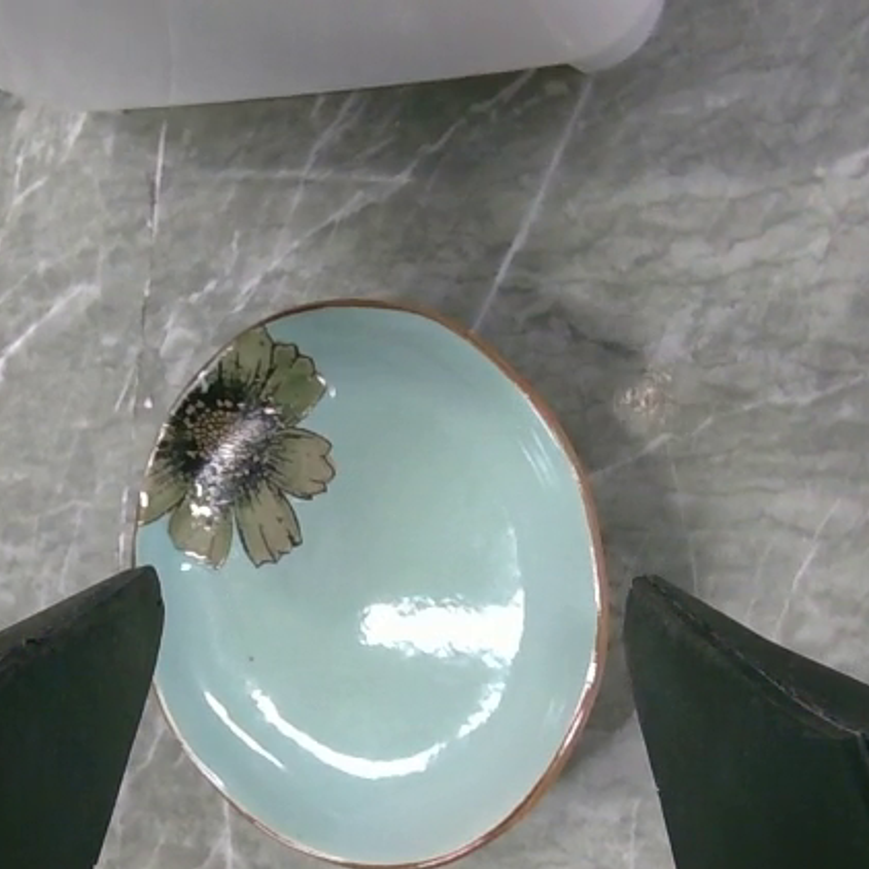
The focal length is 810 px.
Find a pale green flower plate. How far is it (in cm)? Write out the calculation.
Location: (369, 536)
Edges: (328, 302), (418, 868)
Apparent span = √((418 - 328)² + (868 - 302)²) = 573 px
Real span ≈ 19.2 cm
Distance = focal length · real span / apparent span = 810 · 19.2 / 573 = 27.1 cm
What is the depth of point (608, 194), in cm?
28.4
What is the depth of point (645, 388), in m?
0.278
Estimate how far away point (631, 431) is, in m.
0.280
